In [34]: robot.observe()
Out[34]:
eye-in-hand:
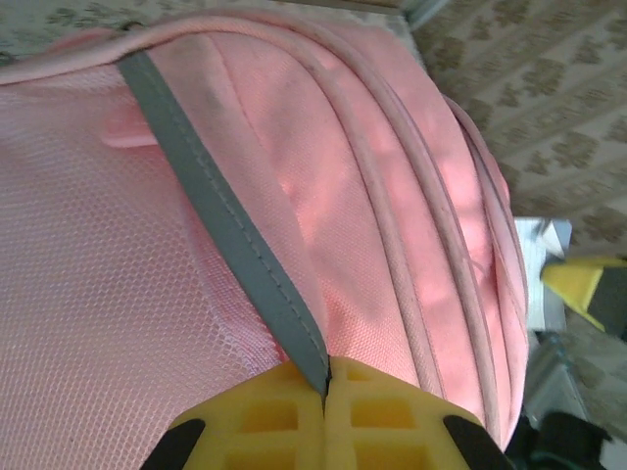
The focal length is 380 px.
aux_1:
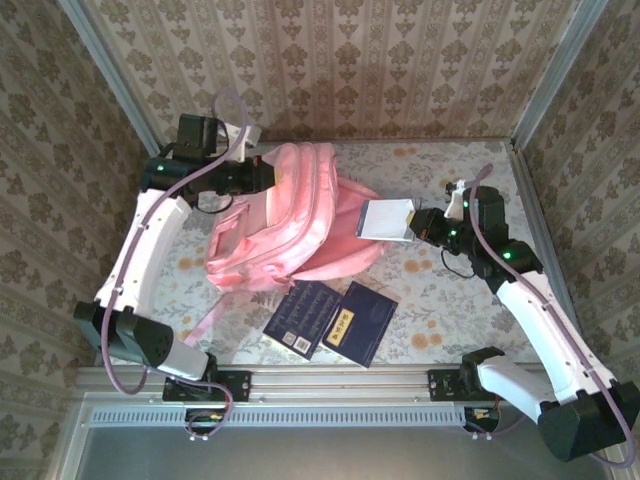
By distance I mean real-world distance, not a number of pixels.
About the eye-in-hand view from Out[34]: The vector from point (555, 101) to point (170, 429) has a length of 79.9 cm.
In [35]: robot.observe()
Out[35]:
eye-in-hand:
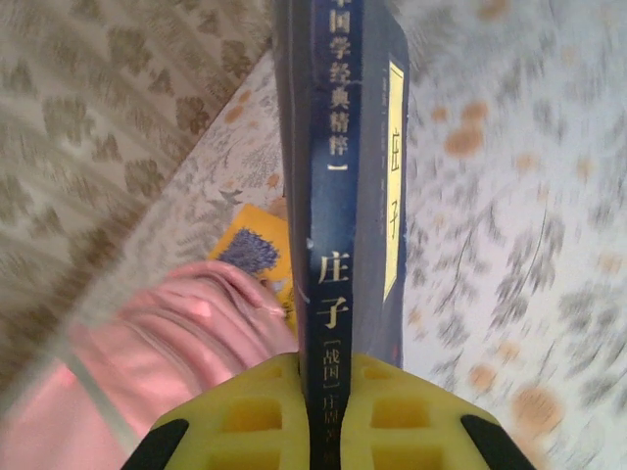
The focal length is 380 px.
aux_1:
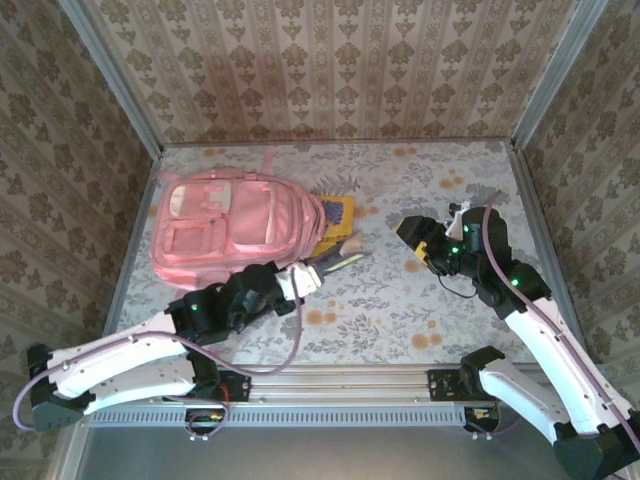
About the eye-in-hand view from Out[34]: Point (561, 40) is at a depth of 63.9 cm.
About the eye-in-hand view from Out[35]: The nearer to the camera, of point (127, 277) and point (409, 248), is point (409, 248).
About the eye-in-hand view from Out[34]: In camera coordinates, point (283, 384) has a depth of 7.6 cm.
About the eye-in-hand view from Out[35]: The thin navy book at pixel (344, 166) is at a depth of 5.9 cm.
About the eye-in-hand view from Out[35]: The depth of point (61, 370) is 32.6 cm.
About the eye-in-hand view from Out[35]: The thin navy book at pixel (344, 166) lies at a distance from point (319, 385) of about 3.9 cm.
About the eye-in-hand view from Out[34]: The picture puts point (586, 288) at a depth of 28.8 cm.
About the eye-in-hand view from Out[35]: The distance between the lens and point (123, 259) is 58.5 cm.
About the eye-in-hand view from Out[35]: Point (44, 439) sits 29.1 cm from the camera.
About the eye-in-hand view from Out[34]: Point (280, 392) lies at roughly 7.3 cm from the camera.
